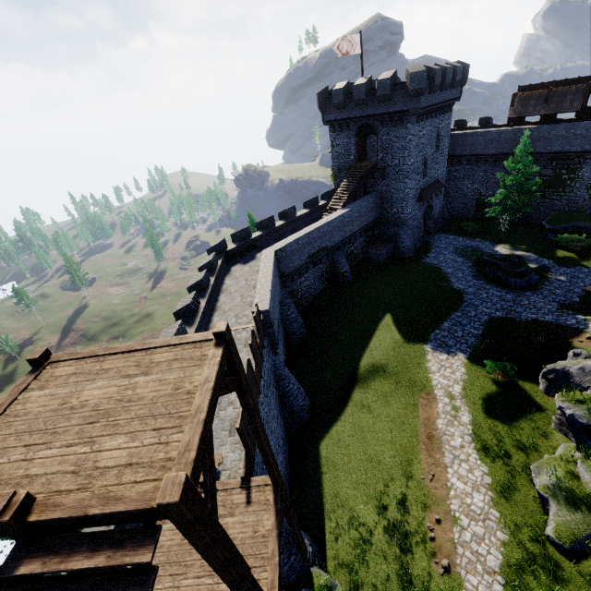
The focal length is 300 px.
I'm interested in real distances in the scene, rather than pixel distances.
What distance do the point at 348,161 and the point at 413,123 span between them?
7898 millimetres

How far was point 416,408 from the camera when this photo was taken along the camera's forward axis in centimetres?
1812

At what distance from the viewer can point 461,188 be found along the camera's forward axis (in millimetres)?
39875

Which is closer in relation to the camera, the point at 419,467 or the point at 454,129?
the point at 419,467

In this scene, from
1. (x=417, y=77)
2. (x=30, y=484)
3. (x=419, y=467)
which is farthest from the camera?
(x=417, y=77)

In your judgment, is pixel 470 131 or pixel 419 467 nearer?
pixel 419 467

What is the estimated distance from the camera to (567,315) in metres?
19.7

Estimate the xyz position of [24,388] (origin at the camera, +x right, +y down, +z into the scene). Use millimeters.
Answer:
(-5095, 1745, 5555)

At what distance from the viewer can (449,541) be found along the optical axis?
12094 millimetres

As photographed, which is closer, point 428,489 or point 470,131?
point 428,489

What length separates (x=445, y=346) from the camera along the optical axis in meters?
20.8

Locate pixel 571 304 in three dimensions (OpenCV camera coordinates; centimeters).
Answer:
(2074, 66, 2223)

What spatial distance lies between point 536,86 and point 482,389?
34703mm

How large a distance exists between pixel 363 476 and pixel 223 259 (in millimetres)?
17675

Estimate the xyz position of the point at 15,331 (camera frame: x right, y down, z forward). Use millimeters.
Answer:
(-74393, 9437, 78438)

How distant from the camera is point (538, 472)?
1314cm

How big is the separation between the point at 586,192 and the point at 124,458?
45.6 meters

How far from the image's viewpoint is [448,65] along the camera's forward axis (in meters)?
27.8

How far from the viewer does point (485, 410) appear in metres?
16.4

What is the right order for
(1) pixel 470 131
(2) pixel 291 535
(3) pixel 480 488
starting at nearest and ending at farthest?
(2) pixel 291 535, (3) pixel 480 488, (1) pixel 470 131

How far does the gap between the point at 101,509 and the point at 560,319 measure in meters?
25.3

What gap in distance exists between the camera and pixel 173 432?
4.27 metres

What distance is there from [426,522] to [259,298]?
44.0 ft
